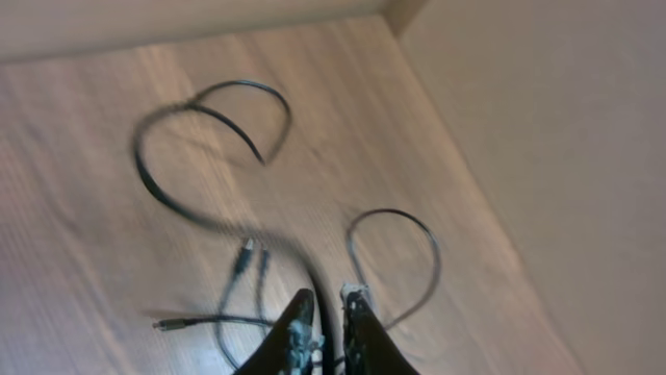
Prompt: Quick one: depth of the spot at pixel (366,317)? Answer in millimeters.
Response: About 75mm.

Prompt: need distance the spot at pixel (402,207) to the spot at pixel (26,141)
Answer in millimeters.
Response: Around 449mm, point to point.

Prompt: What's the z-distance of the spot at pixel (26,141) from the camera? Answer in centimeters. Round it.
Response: Somewhere near 34cm.

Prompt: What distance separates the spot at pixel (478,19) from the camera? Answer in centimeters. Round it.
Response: About 49cm from the camera.

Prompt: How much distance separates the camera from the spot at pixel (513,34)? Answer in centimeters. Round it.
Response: Approximately 46cm.

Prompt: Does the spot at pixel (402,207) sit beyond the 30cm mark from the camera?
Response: yes

